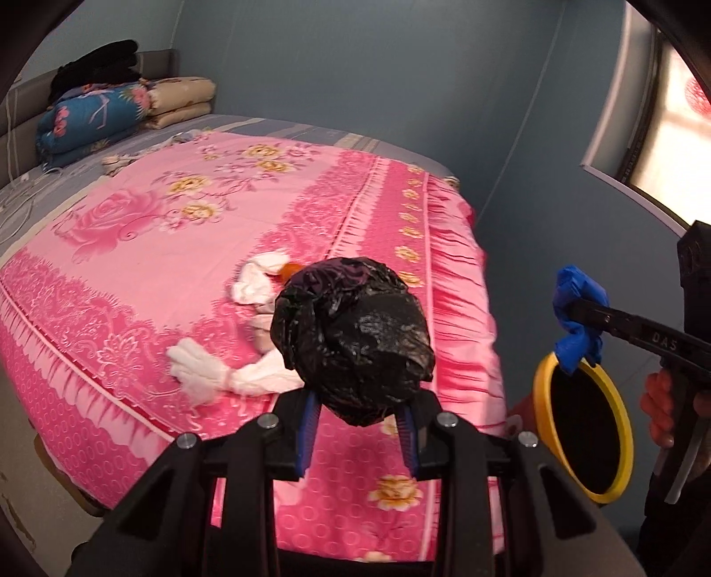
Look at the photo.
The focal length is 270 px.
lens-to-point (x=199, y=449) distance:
6.1 cm.
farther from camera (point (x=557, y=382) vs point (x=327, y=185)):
Point (x=327, y=185).
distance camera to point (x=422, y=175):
86.0 cm.
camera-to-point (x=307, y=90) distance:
134.2 cm.
